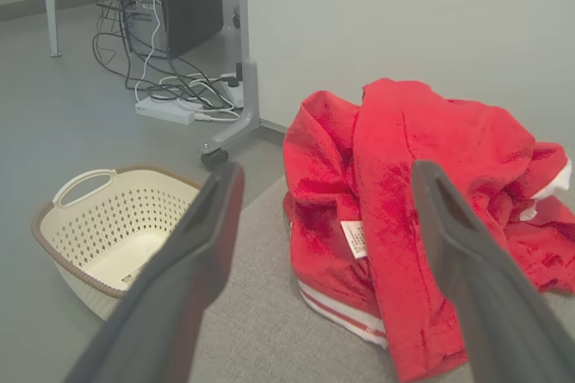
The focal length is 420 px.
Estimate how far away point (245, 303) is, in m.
0.276
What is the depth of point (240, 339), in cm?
25.3
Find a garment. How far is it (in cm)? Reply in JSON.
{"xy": [355, 147], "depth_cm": 29.7}
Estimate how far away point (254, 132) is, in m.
1.139
